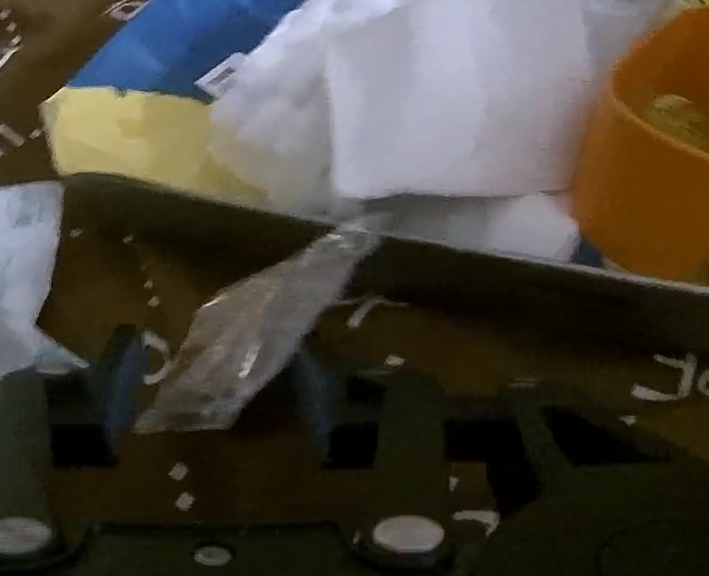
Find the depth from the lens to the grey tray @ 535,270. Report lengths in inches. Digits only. 6.2
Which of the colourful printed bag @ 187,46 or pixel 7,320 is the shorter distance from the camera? pixel 7,320
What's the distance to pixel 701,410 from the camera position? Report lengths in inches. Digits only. 6.3
